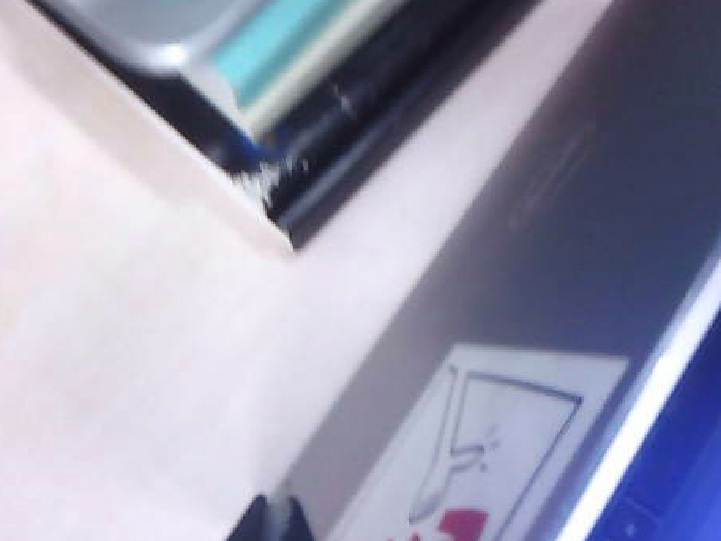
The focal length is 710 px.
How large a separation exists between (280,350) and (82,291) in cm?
9.5

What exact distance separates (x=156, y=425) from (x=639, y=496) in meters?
0.207

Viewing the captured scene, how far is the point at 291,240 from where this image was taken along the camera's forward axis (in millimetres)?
317

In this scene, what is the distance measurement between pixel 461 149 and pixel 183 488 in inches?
7.93

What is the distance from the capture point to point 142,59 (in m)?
0.247

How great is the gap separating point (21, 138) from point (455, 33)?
0.699ft

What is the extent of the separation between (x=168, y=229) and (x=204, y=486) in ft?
0.384

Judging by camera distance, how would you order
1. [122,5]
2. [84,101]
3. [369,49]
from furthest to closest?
1. [84,101]
2. [369,49]
3. [122,5]

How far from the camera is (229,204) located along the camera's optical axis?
1.111 feet

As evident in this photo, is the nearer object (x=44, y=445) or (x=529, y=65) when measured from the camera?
(x=44, y=445)

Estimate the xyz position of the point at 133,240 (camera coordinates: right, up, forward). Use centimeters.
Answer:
(-10.7, 1.4, 33.4)

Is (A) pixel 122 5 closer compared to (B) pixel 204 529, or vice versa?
(A) pixel 122 5

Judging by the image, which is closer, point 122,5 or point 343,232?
point 122,5

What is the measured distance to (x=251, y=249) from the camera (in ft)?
1.100

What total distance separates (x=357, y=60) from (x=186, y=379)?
16.0cm

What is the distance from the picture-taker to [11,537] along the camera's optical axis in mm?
309

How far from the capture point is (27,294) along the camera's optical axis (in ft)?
1.076

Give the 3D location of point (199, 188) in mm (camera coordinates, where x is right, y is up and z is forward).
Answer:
(-77, 39, 340)

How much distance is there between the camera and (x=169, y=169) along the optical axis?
34.1 cm

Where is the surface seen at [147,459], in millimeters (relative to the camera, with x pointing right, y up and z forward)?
(-93, -83, 316)

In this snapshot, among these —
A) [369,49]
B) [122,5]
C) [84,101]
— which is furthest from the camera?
[84,101]

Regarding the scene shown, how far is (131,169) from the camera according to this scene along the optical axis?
34.1cm

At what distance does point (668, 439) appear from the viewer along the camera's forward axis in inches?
12.22
